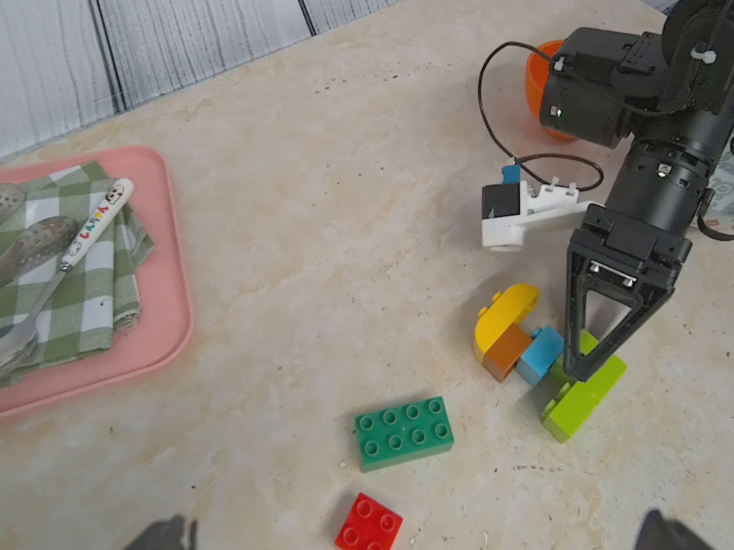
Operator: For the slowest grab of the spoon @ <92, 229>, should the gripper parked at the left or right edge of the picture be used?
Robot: right
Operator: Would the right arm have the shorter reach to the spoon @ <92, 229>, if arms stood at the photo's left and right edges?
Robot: no
